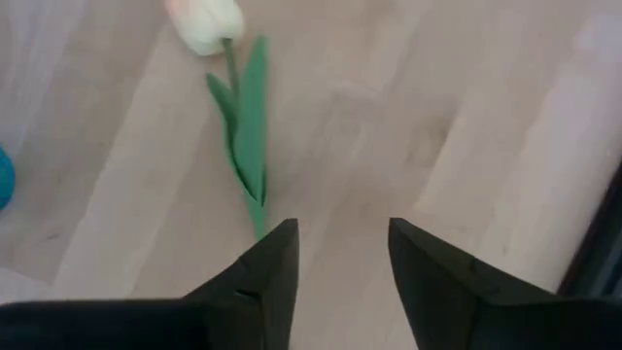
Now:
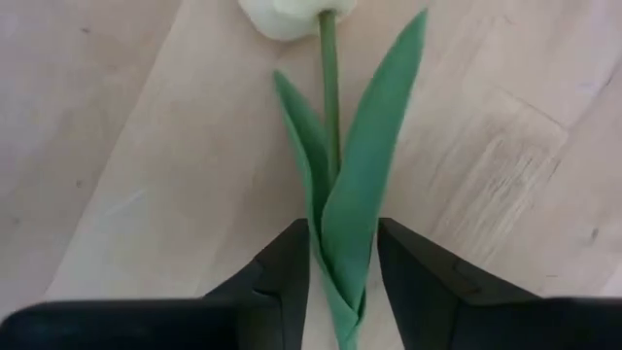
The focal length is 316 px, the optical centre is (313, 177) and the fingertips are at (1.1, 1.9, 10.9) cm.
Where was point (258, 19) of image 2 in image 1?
[192, 45]
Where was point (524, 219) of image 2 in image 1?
[363, 149]
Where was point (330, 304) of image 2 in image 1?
[246, 204]
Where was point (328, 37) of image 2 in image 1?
[229, 53]
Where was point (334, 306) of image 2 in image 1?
[248, 204]
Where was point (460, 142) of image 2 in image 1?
[314, 110]
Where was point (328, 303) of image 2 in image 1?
[245, 204]
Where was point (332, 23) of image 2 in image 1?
[230, 46]
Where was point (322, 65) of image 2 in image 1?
[228, 70]
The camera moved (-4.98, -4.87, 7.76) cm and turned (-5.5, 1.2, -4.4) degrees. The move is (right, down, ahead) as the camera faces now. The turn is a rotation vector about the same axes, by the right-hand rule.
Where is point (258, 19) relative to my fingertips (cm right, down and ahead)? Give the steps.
In image 1: (192, 45)
Lens distortion: small
Without the rotation = (192, 45) rotated by (5.5, -1.2, 4.4) degrees = (191, -3)
Parallax in x = 191 - 258 = -67 px
Pixels from centre = 191 - 313 = -122 px
Depth = (focal length * move right - pixels from centre * move ahead) / parallax = (316 * (-4.98) - (-122) * 7.76) / (-67) = (-1573.68 - (-946.72)) / (-67) = -626.96 / (-67) = 9.4 cm
Right of the camera = (x - centre x) * depth / focal length = (258 - 313) * 9.4 / 316 = -1.6 cm
Down from the camera = (y - centre y) * depth / focal length = (19 - 177) * 9.4 / 316 = -4.7 cm
From the fingertips = (right, down, depth) - fingertips = (-1.6, -4.7, 9.4) - (1.1, 1.9, 10.9) = (-2.7, -6.6, -1.5) cm
Between the fingers? no
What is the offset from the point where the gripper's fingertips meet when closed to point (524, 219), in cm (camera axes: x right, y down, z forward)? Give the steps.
In image 1: (363, 149)
Lens distortion: small
Without the rotation = (363, 149) rotated by (5.5, -1.2, 4.4) degrees = (360, 122)
Parallax in x = 360 - 524 = -164 px
Pixels from centre = 360 - 313 = 47 px
Depth = (focal length * move right - pixels from centre * move ahead) / parallax = (316 * (-4.98) - 47 * 7.76) / (-164) = (-1573.68 - 364.72) / (-164) = -1938.4 / (-164) = 11.8 cm
Right of the camera = (x - centre x) * depth / focal length = (524 - 313) * 11.8 / 316 = 7.9 cm
Down from the camera = (y - centre y) * depth / focal length = (219 - 177) * 11.8 / 316 = 1.6 cm
From the fingertips = (right, down, depth) - fingertips = (7.9, 1.6, 11.8) - (1.1, 1.9, 10.9) = (6.8, -0.3, 0.9) cm
Between the fingers? no
